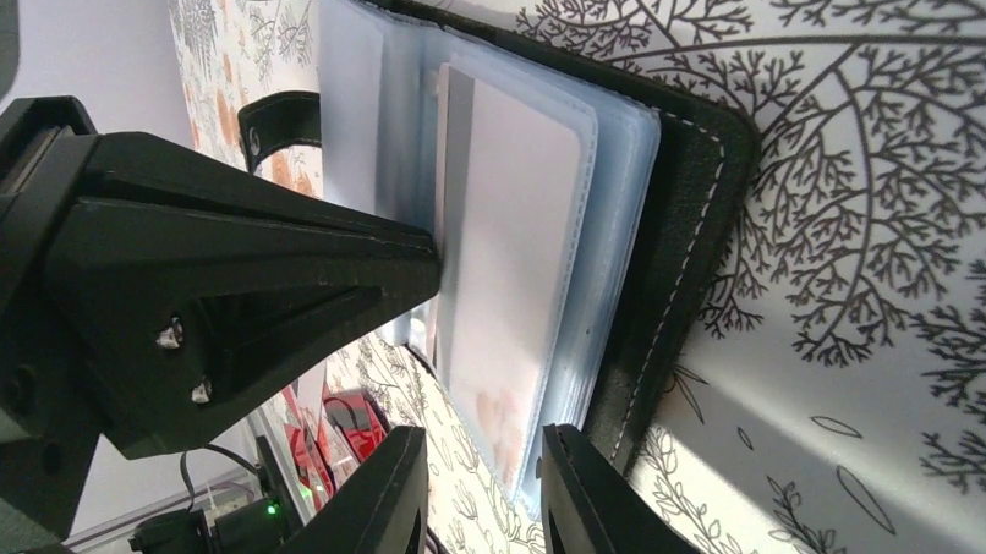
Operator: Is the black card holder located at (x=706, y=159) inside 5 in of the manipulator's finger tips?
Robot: yes
